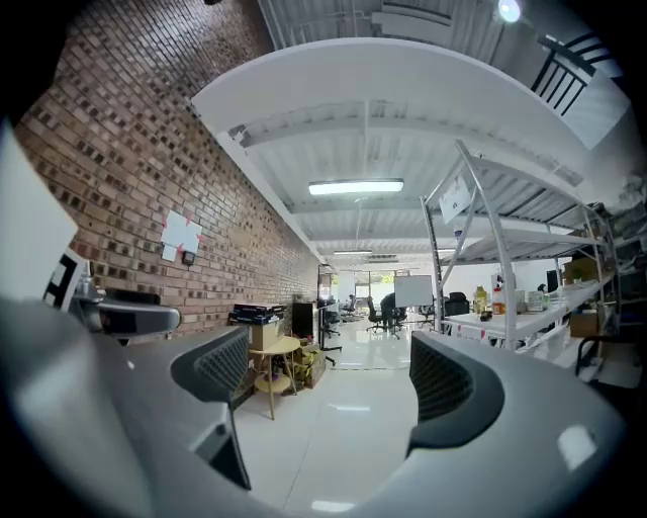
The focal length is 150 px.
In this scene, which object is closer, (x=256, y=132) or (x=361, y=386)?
(x=256, y=132)

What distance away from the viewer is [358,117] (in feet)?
3.958

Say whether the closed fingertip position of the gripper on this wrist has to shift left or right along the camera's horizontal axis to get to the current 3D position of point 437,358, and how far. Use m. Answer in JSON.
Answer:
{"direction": "right", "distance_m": 0.059}

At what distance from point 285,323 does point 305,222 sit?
2.269 metres

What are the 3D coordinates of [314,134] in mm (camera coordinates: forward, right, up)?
(1258, -97, 1184)

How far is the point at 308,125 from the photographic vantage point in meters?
1.276

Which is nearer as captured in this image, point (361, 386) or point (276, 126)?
point (276, 126)

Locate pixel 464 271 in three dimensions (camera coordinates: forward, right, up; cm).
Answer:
(366.0, 420.3, -47.7)

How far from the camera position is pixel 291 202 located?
110.89 inches

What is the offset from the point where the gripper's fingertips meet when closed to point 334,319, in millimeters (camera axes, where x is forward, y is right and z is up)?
(3986, 263, -1719)

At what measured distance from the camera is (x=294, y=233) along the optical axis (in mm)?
3025

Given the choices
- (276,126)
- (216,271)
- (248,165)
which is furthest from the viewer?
(248,165)

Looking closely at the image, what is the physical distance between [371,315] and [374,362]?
209.5 cm

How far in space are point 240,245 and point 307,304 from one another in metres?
1.730

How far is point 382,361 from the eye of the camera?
2.269 m

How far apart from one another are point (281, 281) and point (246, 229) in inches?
44.01

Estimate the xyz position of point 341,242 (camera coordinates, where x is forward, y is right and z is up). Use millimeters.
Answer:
(4810, 515, 428)

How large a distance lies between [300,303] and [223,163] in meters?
2.455

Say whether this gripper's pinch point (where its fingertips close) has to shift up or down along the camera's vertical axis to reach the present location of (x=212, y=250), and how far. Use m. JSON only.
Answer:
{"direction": "up", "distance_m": 0.098}

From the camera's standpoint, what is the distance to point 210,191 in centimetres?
103.8

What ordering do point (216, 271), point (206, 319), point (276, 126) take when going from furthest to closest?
point (276, 126)
point (216, 271)
point (206, 319)

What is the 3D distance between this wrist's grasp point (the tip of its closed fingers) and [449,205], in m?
1.131

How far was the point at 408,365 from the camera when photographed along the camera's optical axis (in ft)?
6.596

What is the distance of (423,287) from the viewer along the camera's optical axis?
3770 millimetres

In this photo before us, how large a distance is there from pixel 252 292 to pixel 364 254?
3510 millimetres

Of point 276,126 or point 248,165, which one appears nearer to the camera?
point 276,126

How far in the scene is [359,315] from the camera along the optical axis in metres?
4.716
